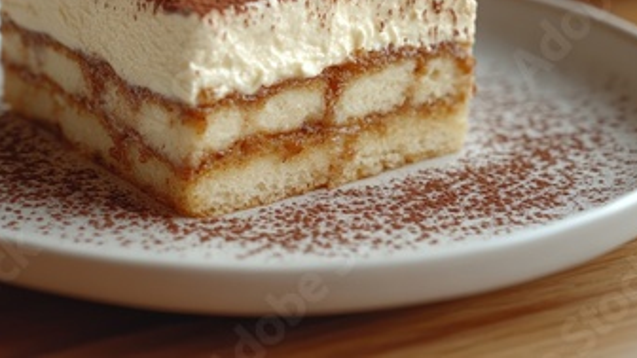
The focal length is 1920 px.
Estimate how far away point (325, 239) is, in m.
0.391
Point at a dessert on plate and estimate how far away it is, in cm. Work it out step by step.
Pixel: (239, 38)
Endpoints: (0, 19), (471, 57)
Span in the image = √((471 - 0)² + (57 - 19)²) = 473 px
Physical span ≈ 10.5 cm
Depth = focal length · physical span / span in the image = 1920 · 10.5 / 473 = 42.6 cm
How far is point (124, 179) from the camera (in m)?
0.428
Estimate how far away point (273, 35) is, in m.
0.410
